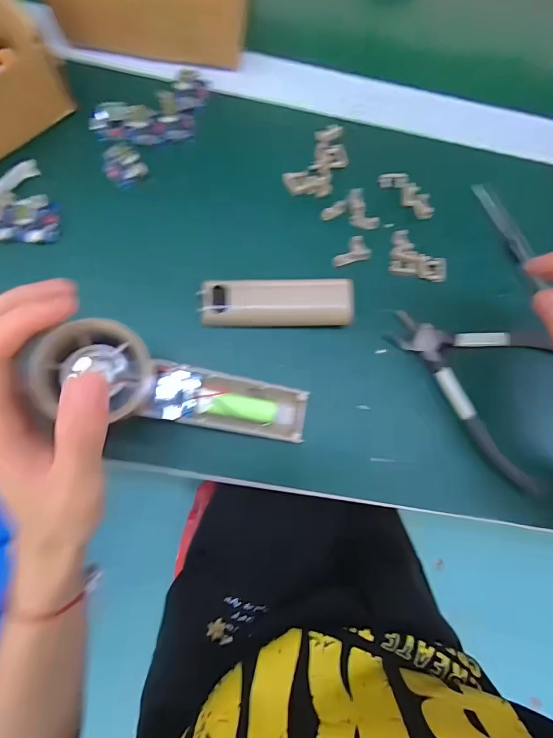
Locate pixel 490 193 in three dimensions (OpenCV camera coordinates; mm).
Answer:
(173, -142, 302)

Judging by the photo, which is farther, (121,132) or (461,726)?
(121,132)

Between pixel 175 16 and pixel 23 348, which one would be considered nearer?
pixel 23 348

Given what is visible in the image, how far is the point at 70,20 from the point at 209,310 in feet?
0.77

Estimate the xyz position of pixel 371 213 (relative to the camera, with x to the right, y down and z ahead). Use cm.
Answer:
(7.7, -12.7, 30.5)

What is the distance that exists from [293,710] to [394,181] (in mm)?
408

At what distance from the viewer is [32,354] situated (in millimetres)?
172

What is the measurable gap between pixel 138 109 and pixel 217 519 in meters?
0.36

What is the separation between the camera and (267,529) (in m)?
0.38

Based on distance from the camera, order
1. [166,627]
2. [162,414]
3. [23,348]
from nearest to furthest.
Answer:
[23,348]
[162,414]
[166,627]

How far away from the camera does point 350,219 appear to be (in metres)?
0.29

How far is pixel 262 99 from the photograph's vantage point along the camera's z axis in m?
0.30

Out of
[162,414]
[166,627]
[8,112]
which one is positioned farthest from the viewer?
[166,627]

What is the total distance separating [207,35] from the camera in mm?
293

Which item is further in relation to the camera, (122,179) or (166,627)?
(166,627)

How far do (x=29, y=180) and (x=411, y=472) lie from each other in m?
0.36

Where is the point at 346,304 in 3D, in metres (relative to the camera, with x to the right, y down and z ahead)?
(0.050, -0.046, 0.265)

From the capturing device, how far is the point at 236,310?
0.862 ft

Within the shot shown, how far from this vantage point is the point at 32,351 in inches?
6.79

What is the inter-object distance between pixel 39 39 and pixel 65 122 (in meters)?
0.05

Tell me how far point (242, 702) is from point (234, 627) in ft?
0.24

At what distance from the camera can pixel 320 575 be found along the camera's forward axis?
1.204 ft

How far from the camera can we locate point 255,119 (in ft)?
1.02
